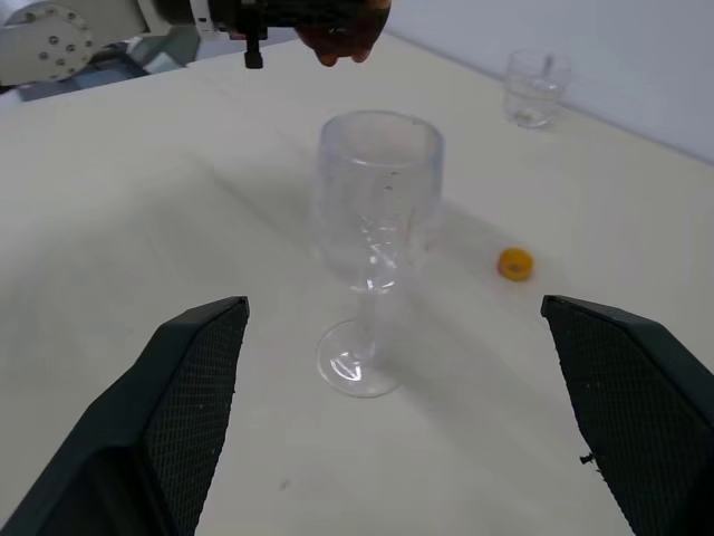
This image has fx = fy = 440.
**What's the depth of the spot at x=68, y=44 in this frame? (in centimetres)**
28.7 cm

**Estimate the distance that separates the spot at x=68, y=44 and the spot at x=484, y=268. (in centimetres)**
35.5 cm

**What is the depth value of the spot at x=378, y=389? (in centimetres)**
30.3 cm

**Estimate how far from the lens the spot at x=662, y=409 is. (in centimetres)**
6.5 cm

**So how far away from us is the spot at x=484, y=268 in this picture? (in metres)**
0.391 m

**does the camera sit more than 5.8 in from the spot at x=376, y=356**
Yes

